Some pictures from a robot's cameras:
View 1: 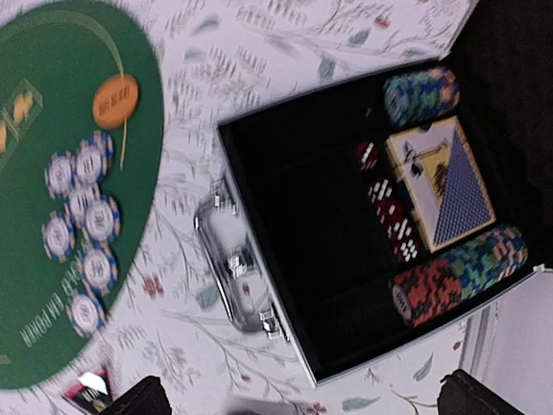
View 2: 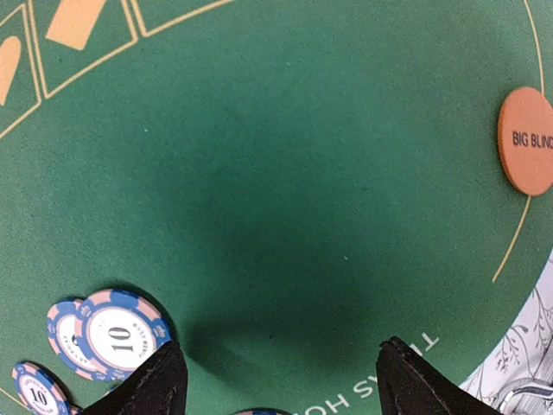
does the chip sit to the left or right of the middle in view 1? left
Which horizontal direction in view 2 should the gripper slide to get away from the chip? right
